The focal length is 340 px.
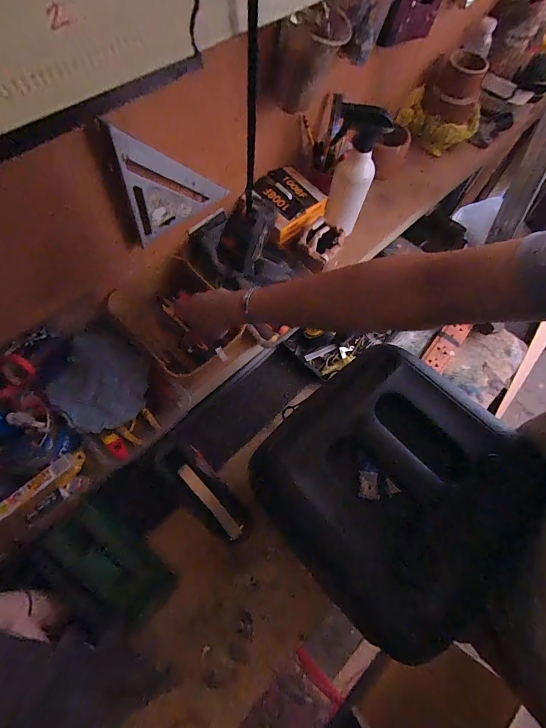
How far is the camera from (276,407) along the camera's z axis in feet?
2.33

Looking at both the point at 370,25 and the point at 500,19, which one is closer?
the point at 370,25

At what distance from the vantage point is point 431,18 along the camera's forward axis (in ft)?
1.91

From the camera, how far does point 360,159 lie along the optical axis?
55.6 centimetres

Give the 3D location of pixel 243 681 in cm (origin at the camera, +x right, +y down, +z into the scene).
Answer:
(-4.8, 52.1, 56.2)

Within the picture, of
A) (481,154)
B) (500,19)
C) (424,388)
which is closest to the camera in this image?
(424,388)

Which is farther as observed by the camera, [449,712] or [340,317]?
[449,712]

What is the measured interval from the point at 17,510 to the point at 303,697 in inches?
40.88

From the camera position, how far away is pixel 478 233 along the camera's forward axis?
3.802 ft

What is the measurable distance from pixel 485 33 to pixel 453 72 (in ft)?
0.49

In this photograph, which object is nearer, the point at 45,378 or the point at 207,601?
the point at 45,378

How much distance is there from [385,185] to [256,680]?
0.96 metres

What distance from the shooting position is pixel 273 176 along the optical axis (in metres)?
0.62

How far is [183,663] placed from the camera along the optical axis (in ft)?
1.77

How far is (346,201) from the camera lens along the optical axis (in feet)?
2.01

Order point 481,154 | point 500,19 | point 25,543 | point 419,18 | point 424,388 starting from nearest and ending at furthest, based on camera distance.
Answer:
1. point 424,388
2. point 25,543
3. point 419,18
4. point 500,19
5. point 481,154

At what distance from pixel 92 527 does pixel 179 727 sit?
0.32m

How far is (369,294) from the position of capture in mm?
391

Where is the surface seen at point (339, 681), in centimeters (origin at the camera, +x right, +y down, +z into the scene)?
(20.0, 94.9, 102.1)

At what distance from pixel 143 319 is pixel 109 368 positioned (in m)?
0.10

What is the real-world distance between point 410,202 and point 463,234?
0.53 meters

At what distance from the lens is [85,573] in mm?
496

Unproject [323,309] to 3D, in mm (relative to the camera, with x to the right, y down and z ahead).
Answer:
(61, -66, 413)
